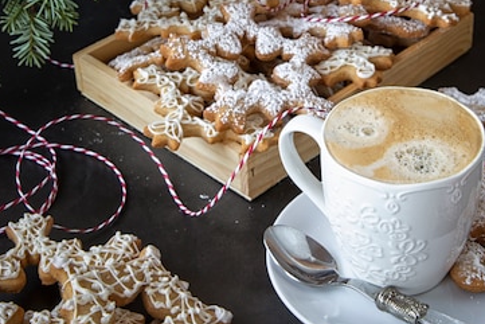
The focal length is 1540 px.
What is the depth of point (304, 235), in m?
0.885
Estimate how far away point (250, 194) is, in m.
0.943
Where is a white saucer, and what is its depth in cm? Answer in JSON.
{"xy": [363, 312], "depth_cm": 84.6}
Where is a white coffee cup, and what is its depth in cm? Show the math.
Position in the image: (394, 180)
Edges: (362, 92), (431, 285)
Size in the image = √((431 - 362)² + (285 - 92)²) = 205 px
True size ≈ 11.3 cm
Depth = focal length × true size / size in the image = 1540 × 11.3 / 205 = 84.9 cm
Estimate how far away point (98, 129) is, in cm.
101.2
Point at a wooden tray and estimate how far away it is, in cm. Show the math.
Position in the image: (230, 153)
Edges: (87, 97), (469, 46)
Size in the image = √((469 - 87)² + (97 - 46)²) = 385 px
True size ≈ 25.5 cm
Depth = focal length × true size / size in the image = 1540 × 25.5 / 385 = 102.0 cm
